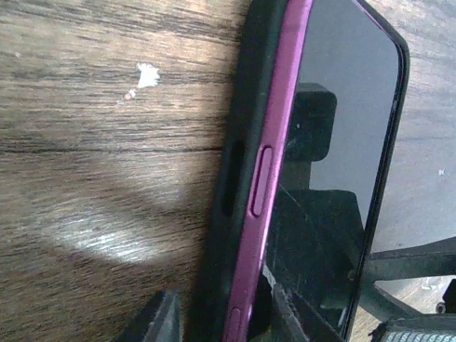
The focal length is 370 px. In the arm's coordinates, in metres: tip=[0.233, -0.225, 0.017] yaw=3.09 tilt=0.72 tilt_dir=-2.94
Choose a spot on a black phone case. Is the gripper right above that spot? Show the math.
Black phone case: pixel (266, 12)
Spot straight below the gripper: (225, 310)
Offset right in the picture ≈ 0.013 m
Offset up in the picture ≈ 0.074 m
Picture right, in the arm's axes = (cos(yaw), sin(yaw)) = (cos(3.09), sin(3.09)) = (-0.999, 0.052)
Picture up, in the arm's axes = (-sin(yaw), cos(yaw)) = (-0.052, -0.999)
Move = offset right · picture right + offset up · picture up = 0.013 · (-0.999, 0.052) + 0.074 · (-0.052, -0.999) = (-0.017, -0.073) m
New position = tip + move = (0.233, -0.225) + (-0.017, -0.073) = (0.216, -0.298) m
Length of the move = √((-0.017)² + (-0.073)²) = 0.075 m
Lined up (within 0.02 m)? 0.075 ≥ 0.02, so no
